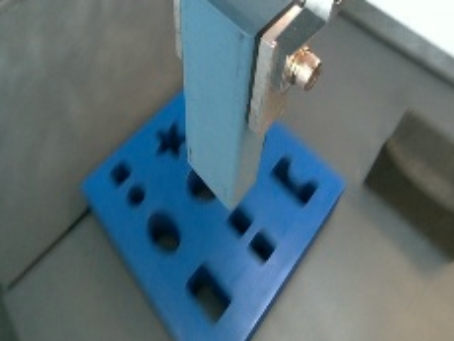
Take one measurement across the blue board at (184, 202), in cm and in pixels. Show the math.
Actual size ≈ 23.0 cm
Opposite edges: (121, 146), (280, 288)
Size in pixels = √((280 − 121)² + (288 − 146)²) = 213 px
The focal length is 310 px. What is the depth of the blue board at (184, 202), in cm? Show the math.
Depth = focal length × actual size / size in pixels = 310 × 23.0 / 213 = 33.5 cm
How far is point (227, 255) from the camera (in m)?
0.329
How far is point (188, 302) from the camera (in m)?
0.307
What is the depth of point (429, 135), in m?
0.423
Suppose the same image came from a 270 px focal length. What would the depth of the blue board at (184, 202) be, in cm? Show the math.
Depth = focal length × actual size / size in pixels = 270 × 23.0 / 213 = 29.2 cm
